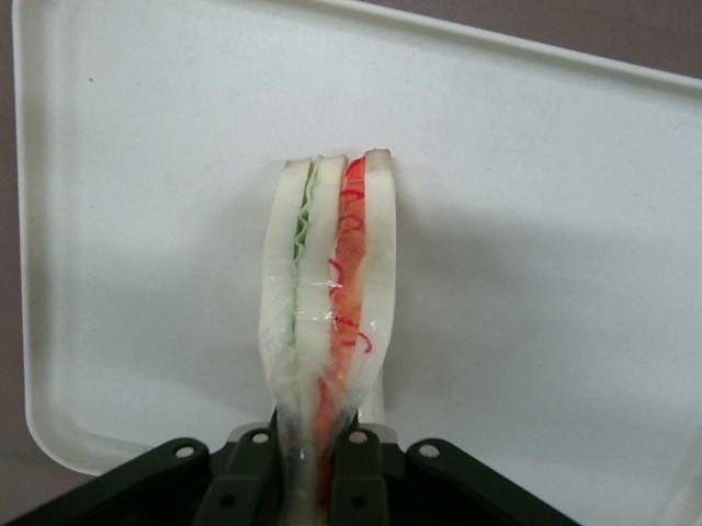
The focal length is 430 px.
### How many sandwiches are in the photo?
There is one sandwich.

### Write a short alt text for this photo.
A black gripper holds a wrapped white-bread sandwich over a white tray.

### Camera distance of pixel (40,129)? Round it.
8in

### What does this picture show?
It shows a sandwich in clear wrapping, with green and orange-red layers between slices of white bread, held between black gripper fingers above a white tray on a brownish surface.

